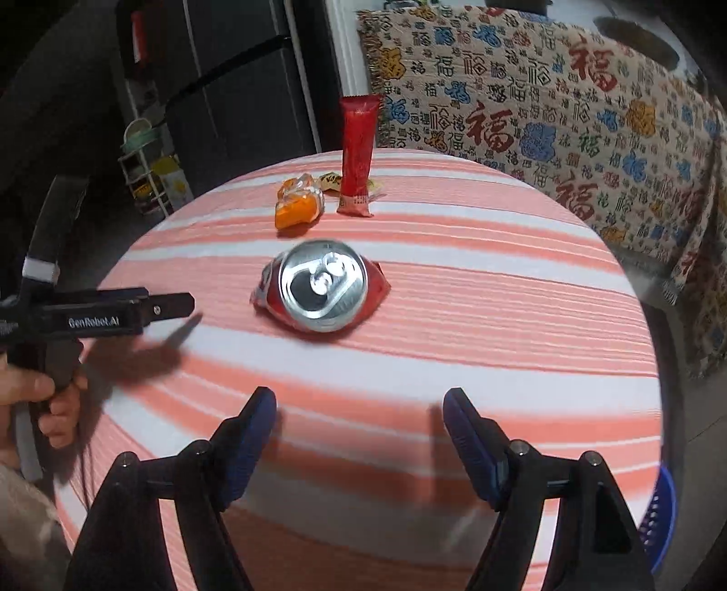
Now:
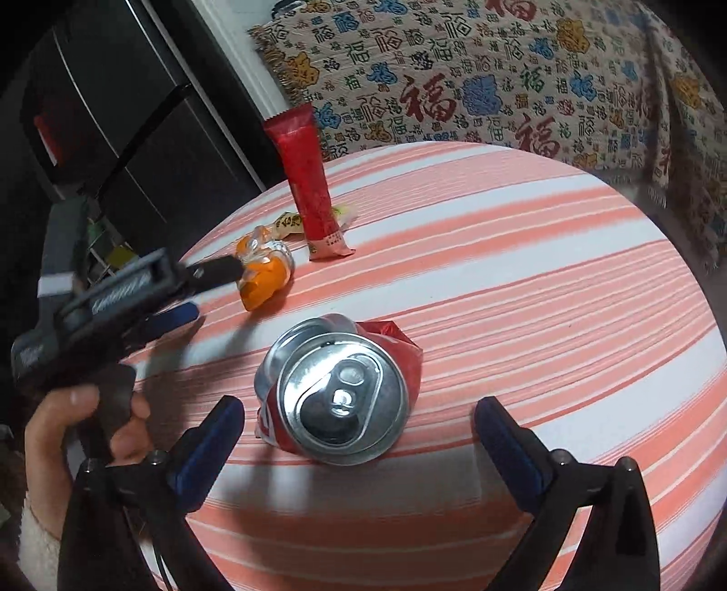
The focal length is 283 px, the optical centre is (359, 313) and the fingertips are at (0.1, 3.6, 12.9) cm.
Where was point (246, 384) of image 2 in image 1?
[255, 274]
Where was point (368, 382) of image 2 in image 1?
[343, 276]
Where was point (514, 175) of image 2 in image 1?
[525, 207]
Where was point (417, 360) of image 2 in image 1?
[383, 288]
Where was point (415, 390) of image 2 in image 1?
[373, 306]
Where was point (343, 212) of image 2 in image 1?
[376, 185]
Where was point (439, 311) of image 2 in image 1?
[414, 269]
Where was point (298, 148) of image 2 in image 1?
[359, 126]
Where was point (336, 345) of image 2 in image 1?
[332, 249]
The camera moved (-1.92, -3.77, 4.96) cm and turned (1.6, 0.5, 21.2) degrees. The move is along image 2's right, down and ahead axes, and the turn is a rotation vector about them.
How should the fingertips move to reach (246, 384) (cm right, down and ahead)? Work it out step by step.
In image 1: (255, 274)
Lens distortion: too large to triangulate
Depth by eye ≈ 17.1 cm
Right of the camera ≈ -7.4 cm
Down from the camera ≈ 4.7 cm
From the fingertips = (right, down, depth) − fingertips = (-7.4, 4.7, 17.1) − (0.1, 3.6, 12.9) = (-7.5, 1.1, 4.2) cm
If I closed now, would that point be between the fingertips? no
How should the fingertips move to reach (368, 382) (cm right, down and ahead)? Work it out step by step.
In image 1: (343, 276)
Lens distortion: small
With the camera's turn undone = (343, 276) rotated by (-1.6, -0.5, -21.2) degrees = (330, 293)
Disparity in y = 293 − 382 = -89 px
Pixels from centre = 293 − 313 = -20 px
Depth = (focal length × move down − pixels from centre × move ahead) / disparity = (283 × (-3.77) − (-20) × 4.96) / (-89) = (-1066.91 − (-99.2)) / (-89) = -967.71 / (-89) = 10.9 cm
Right of the camera = (x − centre x) × depth / focal length = (368 − 359) × 10.9 / 283 = 0.3 cm
Down from the camera = (y − centre y) × depth / focal length = (382 − 313) × 10.9 / 283 = 2.7 cm
From the fingertips = (right, down, depth) − fingertips = (0.3, 2.7, 10.9) − (0.1, 3.6, 12.9) = (0.2, -0.9, -2.0) cm
If I closed now, would that point be between the fingertips? maybe
